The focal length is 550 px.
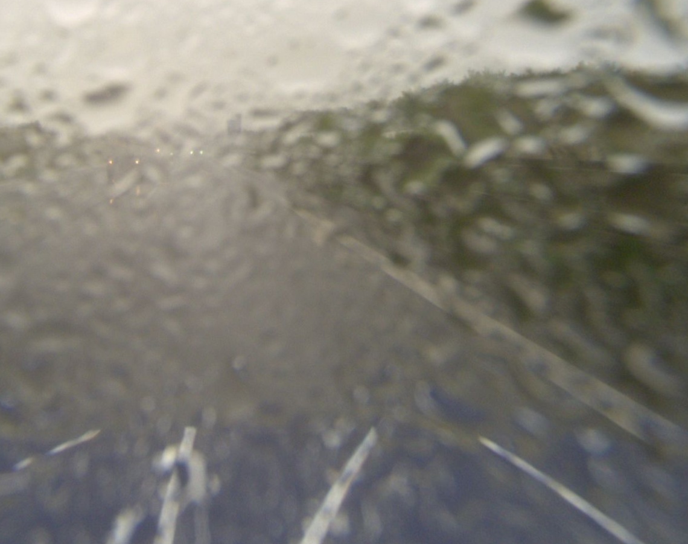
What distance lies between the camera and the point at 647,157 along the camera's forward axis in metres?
39.1

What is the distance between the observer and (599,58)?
65.2 m

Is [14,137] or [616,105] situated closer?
[14,137]

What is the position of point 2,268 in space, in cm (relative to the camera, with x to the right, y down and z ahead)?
(-451, 6, 659)

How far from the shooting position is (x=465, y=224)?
10670mm

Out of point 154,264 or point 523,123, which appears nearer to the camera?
point 154,264

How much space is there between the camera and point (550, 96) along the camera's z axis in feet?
221

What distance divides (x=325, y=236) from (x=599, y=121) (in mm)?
55898

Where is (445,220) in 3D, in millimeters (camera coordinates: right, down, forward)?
(1763, -1060, 11345)

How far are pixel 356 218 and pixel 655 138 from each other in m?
35.8

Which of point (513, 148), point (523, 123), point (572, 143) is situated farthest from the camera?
point (523, 123)

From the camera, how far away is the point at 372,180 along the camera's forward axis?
14.4 metres

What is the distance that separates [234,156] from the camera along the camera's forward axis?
50.9 m

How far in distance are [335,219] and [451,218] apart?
3056 mm

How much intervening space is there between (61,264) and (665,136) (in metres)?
42.9

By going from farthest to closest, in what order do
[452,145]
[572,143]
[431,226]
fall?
[572,143] > [452,145] > [431,226]

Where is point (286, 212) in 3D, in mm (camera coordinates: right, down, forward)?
(-1441, -1454, 13615)

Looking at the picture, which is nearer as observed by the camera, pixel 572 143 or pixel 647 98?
pixel 572 143

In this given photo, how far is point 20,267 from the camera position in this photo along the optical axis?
701cm

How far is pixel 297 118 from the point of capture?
120 inches

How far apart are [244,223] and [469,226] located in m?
4.42

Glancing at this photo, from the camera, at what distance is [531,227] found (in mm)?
7528

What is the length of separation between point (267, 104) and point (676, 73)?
61.2 meters
